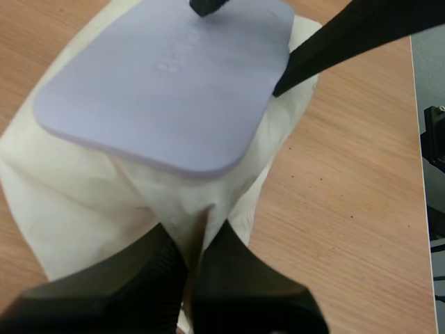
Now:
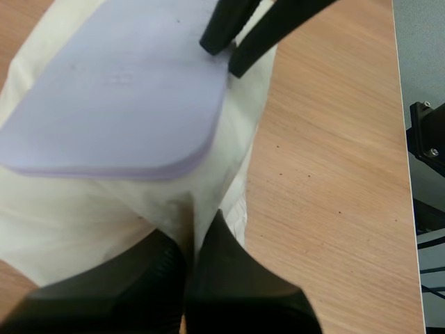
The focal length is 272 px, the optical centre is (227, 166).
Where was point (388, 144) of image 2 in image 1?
[402, 148]
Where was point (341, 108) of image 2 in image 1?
[354, 111]
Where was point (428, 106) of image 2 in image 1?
[443, 110]
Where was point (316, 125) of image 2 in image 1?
[328, 128]
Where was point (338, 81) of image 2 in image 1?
[352, 83]
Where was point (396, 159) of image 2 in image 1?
[410, 164]
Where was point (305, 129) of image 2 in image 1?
[318, 132]
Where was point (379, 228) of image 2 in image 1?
[392, 234]
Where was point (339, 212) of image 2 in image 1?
[351, 216]
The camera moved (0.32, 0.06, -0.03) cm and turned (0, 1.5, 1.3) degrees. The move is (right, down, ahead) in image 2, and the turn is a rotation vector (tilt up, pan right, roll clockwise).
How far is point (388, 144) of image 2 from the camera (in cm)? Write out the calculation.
In image 1: (402, 148)
Lens distortion: small
Corrected for the turn = (402, 148) rotated by (0, -1.5, -1.3) degrees = (392, 144)
Parallax in x = 392 − 388 = 4 px, too small to triangulate
Depth by eye ≈ 25.4 cm
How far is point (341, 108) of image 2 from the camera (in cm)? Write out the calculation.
In image 1: (354, 111)
Lens distortion: small
Corrected for the turn = (354, 111) rotated by (0, -1.5, -1.3) degrees = (344, 109)
Parallax in x = 344 − 341 = 3 px, too small to triangulate
Depth by eye ≈ 25.6 cm
